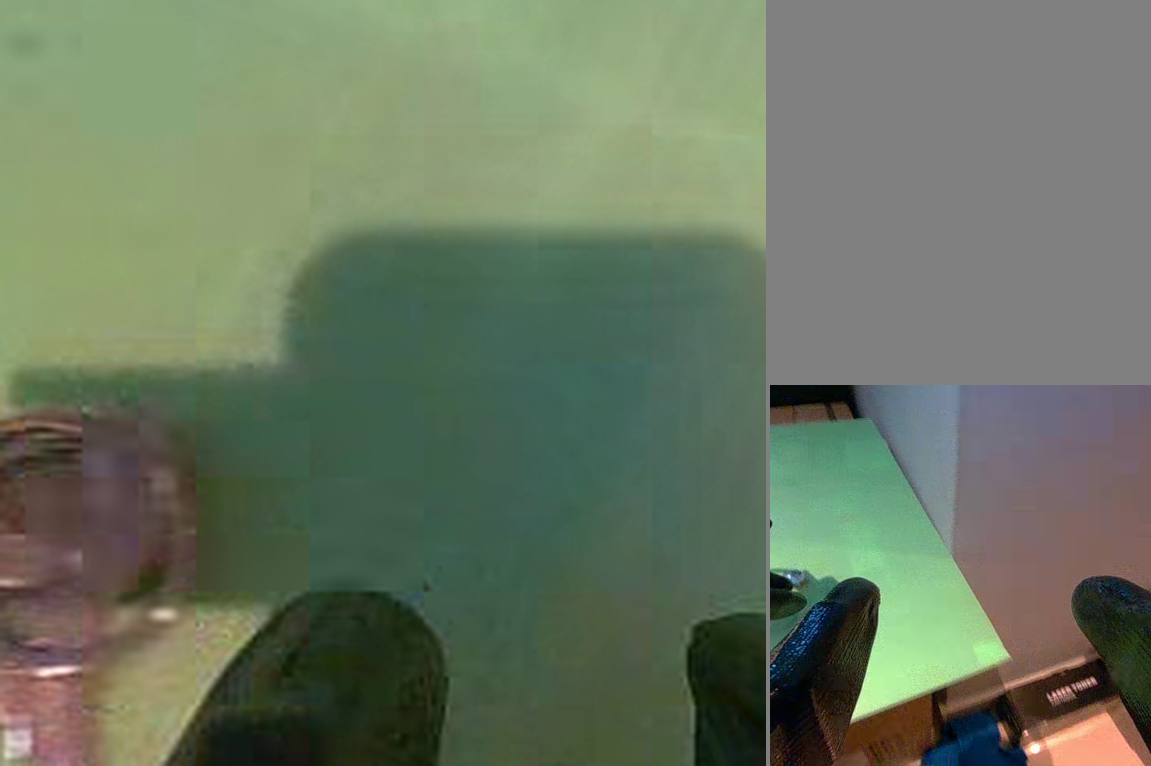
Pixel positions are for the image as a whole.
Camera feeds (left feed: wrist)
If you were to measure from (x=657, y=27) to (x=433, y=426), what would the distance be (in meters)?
0.04

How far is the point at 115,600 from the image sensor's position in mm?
112

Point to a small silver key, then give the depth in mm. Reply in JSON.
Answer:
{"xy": [44, 547], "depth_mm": 114}

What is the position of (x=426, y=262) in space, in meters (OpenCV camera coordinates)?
(0.004, -0.010, 0.121)

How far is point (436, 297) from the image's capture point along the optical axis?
12.0 centimetres

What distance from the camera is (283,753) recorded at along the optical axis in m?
0.07

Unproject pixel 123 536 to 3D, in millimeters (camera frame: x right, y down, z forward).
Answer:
(-20, 12, 114)

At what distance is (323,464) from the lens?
4.55 inches

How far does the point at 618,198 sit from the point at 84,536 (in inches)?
2.02

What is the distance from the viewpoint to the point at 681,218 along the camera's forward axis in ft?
0.39

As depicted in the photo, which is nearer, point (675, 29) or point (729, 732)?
point (729, 732)

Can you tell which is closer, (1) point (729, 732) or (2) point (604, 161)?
(1) point (729, 732)

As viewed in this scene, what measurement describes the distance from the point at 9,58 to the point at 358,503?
2.08 inches

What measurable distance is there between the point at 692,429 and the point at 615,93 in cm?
3.1

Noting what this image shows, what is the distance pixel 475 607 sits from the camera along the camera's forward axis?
110 millimetres

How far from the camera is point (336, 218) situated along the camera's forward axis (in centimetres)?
12.4

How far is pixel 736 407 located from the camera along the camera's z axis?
0.11m
